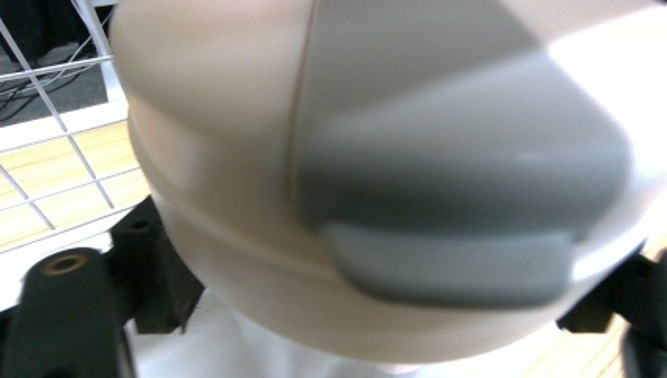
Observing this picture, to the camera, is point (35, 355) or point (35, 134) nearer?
point (35, 355)

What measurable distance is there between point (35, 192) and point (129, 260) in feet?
0.53

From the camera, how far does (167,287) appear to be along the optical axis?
77 millimetres

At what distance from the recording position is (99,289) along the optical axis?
0.06 meters

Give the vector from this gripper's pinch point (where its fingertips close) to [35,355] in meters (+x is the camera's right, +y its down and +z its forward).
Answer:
(-0.053, 0.022, -0.063)

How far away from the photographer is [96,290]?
0.06 meters

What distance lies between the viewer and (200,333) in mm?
118

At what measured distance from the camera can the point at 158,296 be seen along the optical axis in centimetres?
7.8

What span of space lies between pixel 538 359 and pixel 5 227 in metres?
0.25

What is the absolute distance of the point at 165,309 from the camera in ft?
0.26

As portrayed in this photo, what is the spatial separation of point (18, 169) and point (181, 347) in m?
0.17

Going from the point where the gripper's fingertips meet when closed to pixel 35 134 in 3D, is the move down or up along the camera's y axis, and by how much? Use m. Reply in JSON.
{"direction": "up", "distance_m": 0.037}

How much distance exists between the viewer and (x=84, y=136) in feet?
0.72

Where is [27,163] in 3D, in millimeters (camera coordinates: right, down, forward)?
(-180, -16, 200)

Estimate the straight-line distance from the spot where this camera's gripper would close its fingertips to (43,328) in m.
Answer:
0.08

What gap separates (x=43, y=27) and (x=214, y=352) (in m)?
2.06

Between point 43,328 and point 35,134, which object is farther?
point 35,134

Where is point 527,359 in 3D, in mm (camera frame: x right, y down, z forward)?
(79, 69, 138)

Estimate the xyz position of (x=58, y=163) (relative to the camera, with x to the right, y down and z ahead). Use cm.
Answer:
(-16.3, -1.6, 20.1)

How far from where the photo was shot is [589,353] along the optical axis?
5.52 inches

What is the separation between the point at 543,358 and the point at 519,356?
11 millimetres

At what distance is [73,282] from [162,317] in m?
0.02

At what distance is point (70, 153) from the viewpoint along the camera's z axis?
207mm
